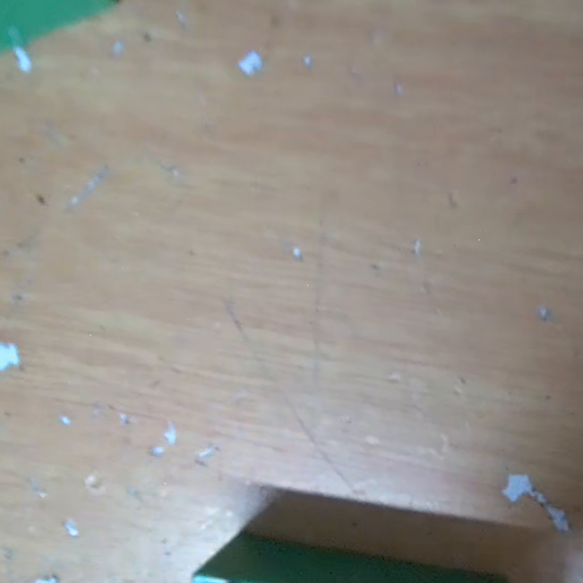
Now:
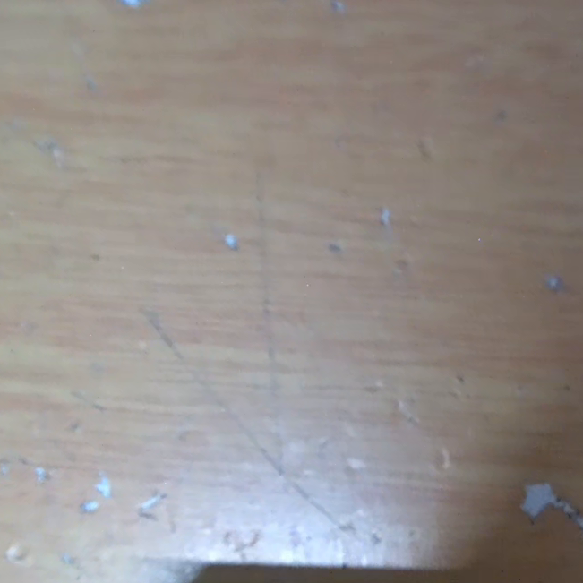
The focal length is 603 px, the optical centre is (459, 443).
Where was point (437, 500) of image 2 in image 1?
[434, 478]
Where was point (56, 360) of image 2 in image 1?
[149, 329]
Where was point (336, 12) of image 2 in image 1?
[396, 92]
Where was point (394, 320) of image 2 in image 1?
[415, 327]
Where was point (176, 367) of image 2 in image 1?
[241, 346]
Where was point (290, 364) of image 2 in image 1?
[330, 353]
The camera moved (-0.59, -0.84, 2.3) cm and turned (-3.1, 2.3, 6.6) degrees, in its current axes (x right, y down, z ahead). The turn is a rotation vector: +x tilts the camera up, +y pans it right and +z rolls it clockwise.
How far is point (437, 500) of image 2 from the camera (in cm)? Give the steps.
Match in image 1: (434, 478)
Lens distortion: small
Corrected for the turn = (434, 478) rotated by (3.1, -2.3, -6.6) degrees = (412, 449)
Shift in y = 449 − 500 = -51 px
Pixels from centre = 449 − 443 = 6 px
Depth = (focal length × move down − pixels from centre × move ahead) / shift = (603 × (-0.84) − 6 × 2.3) / (-51) = (-506.52 − 13.8) / (-51) = -520.32 / (-51) = 10.2 cm
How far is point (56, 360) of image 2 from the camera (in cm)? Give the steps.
Match in image 1: (149, 329)
Lens distortion: small, but non-square pixels can throw off triangulation
Estimated depth ≈ 9.9 cm
